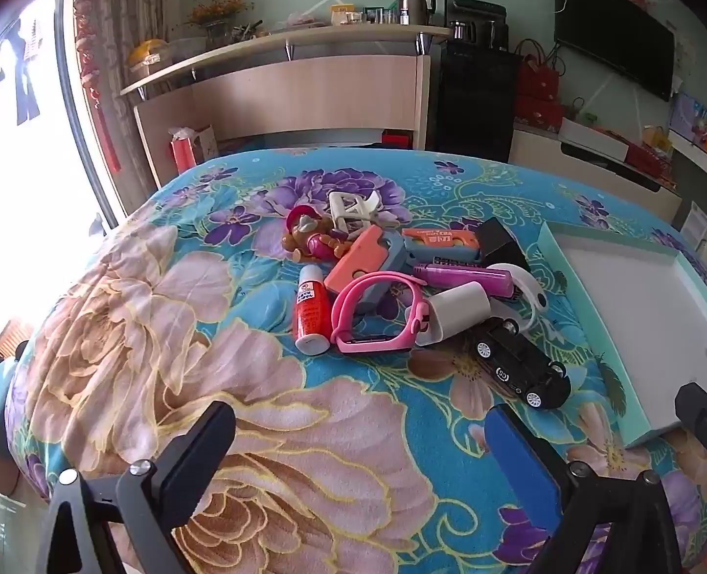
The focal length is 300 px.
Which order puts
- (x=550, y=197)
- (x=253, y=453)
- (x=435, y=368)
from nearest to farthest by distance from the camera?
1. (x=253, y=453)
2. (x=435, y=368)
3. (x=550, y=197)

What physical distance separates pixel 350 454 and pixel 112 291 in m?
0.280

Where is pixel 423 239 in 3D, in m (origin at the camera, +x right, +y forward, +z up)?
(0.061, 0.257, 0.042)

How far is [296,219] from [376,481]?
216mm

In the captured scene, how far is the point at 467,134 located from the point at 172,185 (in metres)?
1.188

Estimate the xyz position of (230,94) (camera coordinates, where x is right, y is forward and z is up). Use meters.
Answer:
(-0.651, 1.273, 1.051)

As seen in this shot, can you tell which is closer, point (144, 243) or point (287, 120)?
point (144, 243)

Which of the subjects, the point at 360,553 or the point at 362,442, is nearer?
the point at 360,553

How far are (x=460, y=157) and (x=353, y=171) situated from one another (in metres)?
0.185

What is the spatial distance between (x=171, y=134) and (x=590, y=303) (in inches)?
65.48

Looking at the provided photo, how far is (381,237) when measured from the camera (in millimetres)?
239

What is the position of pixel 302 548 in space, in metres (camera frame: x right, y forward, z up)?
(-0.026, 0.105, -0.128)

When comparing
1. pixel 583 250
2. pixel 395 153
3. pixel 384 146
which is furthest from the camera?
pixel 384 146

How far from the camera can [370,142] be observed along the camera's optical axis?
1.529 metres

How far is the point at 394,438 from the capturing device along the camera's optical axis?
0.489 feet

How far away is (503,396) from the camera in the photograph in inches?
6.39

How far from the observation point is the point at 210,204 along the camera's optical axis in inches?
14.28

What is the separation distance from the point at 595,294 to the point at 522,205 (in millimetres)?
165

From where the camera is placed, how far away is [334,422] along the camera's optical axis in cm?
15.7

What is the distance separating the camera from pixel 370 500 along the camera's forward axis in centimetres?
12.4

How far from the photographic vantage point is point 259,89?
1.253 m

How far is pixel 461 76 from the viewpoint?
96.5cm
